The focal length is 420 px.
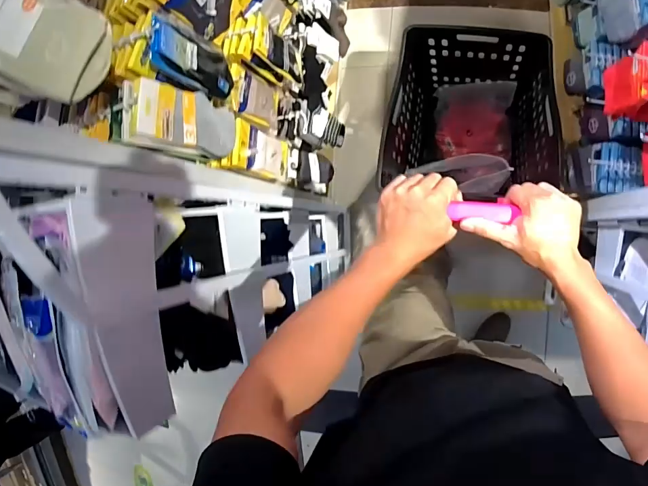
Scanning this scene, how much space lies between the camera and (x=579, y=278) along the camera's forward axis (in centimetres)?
39.9

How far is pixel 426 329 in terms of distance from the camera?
2.206ft

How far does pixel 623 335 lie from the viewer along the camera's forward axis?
1.144ft

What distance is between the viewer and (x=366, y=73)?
1554mm

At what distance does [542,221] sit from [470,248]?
3.555 feet

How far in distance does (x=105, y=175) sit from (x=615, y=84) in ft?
3.04

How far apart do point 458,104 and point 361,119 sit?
426mm

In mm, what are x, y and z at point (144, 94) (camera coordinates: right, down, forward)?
(-263, -199, 515)

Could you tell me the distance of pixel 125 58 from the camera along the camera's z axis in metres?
0.54

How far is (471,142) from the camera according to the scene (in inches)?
48.29

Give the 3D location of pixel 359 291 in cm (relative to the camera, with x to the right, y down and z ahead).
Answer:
(3.8, 5.2, 44.4)

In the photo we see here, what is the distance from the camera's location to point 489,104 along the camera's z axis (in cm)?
118.6

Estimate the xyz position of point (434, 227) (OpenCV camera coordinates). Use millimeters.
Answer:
(124, -18, 458)

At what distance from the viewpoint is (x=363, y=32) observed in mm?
1576

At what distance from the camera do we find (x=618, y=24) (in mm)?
687

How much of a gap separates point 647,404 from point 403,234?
329mm
